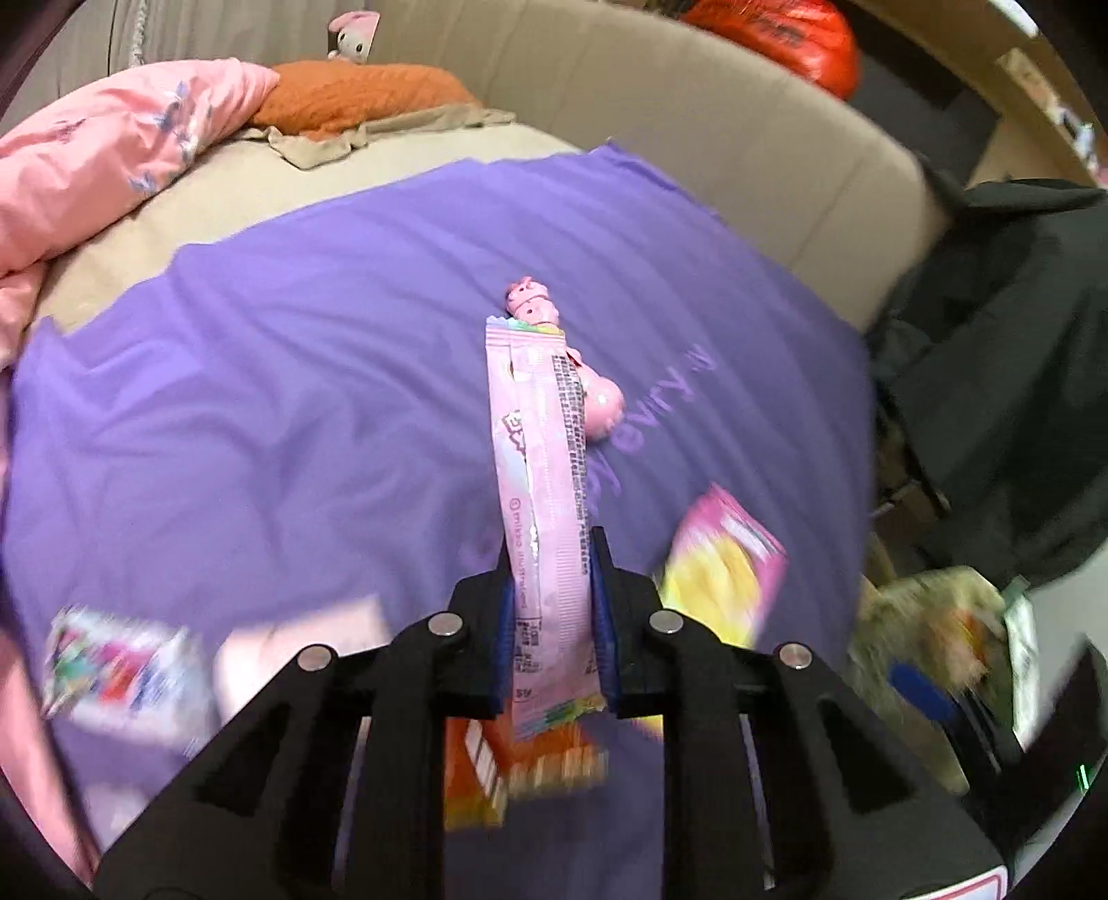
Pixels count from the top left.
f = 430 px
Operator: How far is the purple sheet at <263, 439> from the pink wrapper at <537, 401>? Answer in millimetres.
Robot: 169 mm.
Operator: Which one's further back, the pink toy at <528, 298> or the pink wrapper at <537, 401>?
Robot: The pink toy.
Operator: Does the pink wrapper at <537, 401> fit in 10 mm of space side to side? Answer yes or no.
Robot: No.
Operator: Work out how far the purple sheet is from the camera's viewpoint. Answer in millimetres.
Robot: 190 mm.
